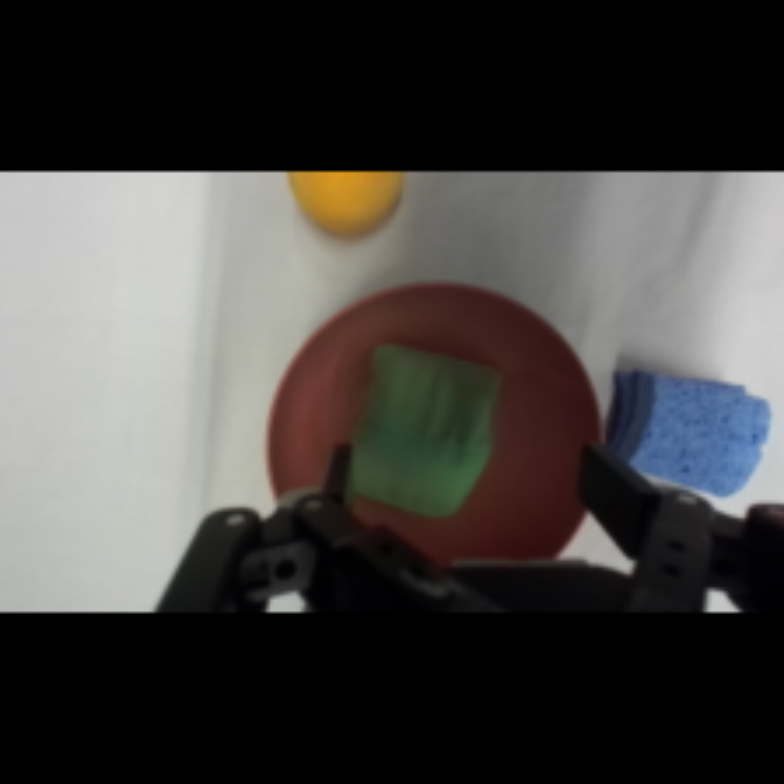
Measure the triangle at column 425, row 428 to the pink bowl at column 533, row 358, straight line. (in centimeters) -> 7.3 cm.
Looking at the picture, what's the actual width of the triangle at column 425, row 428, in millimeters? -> 79 mm.
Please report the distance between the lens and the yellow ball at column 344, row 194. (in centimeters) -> 21.3 cm.
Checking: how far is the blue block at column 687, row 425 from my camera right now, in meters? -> 0.237 m.
